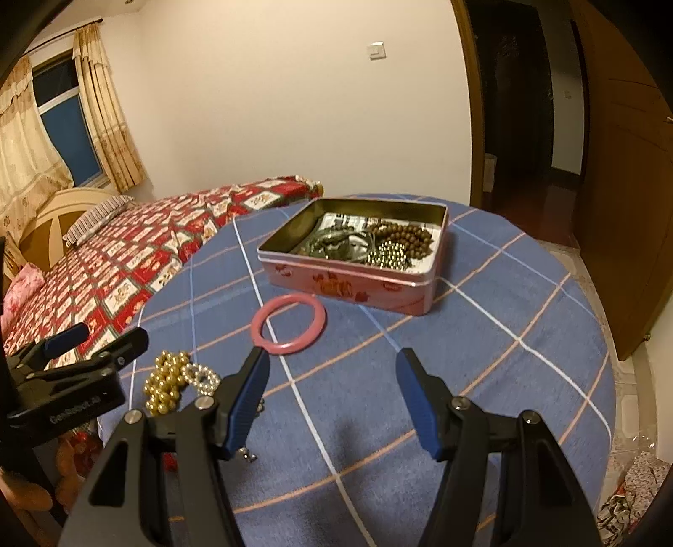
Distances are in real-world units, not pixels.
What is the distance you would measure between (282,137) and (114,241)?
1160 mm

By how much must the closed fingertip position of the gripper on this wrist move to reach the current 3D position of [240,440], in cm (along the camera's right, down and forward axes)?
(-3.0, 1.3, -6.0)

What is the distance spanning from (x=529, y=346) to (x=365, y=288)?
161 mm

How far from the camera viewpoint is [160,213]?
799 millimetres

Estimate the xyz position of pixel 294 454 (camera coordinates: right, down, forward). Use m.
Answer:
(-0.024, 0.118, 0.154)

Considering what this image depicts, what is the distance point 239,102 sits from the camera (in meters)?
1.333

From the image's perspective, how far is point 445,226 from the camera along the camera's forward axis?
0.267m

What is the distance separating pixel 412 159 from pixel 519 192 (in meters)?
1.242

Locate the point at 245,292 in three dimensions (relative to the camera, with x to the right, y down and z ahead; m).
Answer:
(-0.102, 0.007, 0.307)

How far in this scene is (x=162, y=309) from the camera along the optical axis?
305 millimetres

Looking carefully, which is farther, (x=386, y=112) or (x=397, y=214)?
(x=386, y=112)

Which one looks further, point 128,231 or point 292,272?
point 128,231

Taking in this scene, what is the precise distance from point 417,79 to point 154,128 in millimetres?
2145

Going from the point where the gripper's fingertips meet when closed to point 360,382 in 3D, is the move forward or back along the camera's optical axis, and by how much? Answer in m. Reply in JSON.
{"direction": "forward", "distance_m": 0.061}

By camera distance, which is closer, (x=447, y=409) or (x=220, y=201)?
(x=447, y=409)

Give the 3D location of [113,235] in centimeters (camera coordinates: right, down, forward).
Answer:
(-100.4, -24.2, 87.5)

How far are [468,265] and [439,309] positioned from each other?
0.076 metres

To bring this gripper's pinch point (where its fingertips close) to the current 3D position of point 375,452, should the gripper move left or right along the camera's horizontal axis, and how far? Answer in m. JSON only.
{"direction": "right", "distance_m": 0.030}

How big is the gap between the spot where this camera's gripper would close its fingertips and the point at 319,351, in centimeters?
9.5

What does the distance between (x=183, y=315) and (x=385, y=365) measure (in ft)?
0.829

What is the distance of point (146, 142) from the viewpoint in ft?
5.180

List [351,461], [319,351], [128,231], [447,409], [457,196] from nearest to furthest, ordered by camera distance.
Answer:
[447,409] → [351,461] → [319,351] → [128,231] → [457,196]

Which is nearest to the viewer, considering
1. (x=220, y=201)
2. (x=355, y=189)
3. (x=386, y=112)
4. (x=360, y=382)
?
(x=360, y=382)

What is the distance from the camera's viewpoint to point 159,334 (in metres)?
0.271

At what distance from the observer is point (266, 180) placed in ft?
2.432

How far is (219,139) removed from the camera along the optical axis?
5.242 ft

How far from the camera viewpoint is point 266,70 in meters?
1.115
